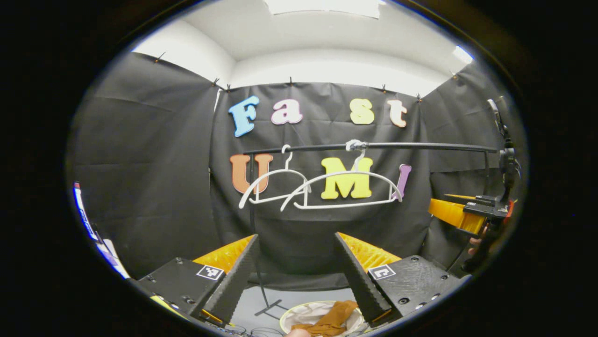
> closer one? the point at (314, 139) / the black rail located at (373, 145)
the black rail located at (373, 145)
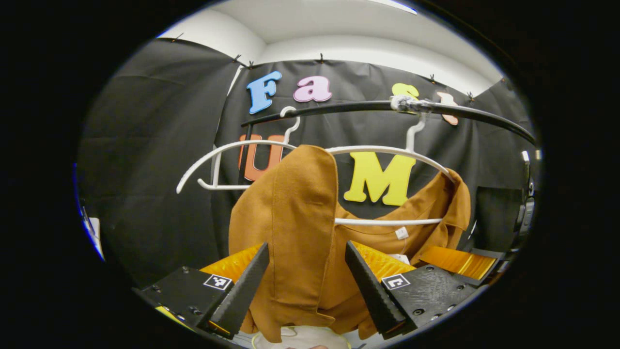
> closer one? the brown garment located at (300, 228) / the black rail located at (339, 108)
the brown garment
